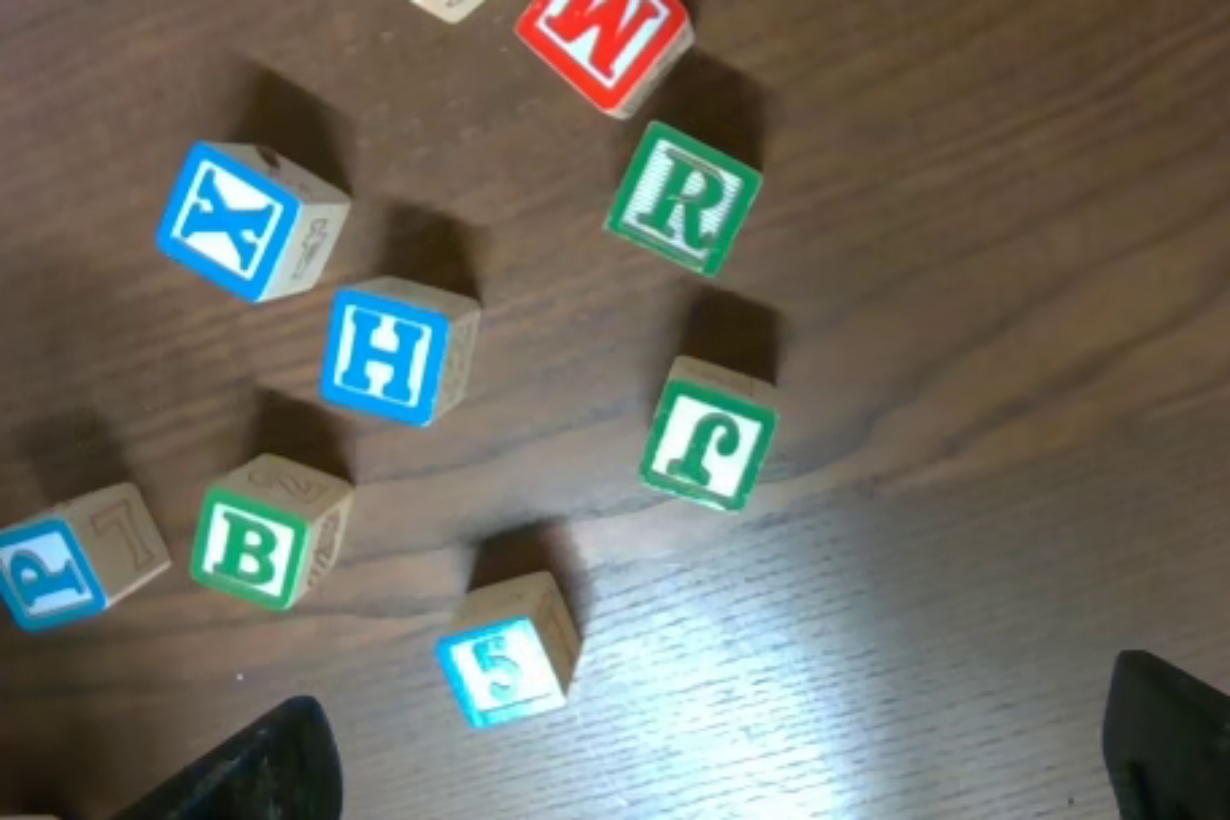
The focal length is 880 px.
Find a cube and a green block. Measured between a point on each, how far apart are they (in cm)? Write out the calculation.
Cube: at (513, 643), depth ≈ 24.5 cm
Green block: at (686, 198), depth ≈ 21.1 cm
Difference across the image ≈ 12.6 cm
Depth difference = 24.5 - 21.1 = 3.4 cm
Distance = √(difference across the image² + depth difference²) = √(12.6² + 3.4²) = 13.1 cm
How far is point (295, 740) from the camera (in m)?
0.088
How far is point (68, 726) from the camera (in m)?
0.297
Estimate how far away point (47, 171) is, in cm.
24.7
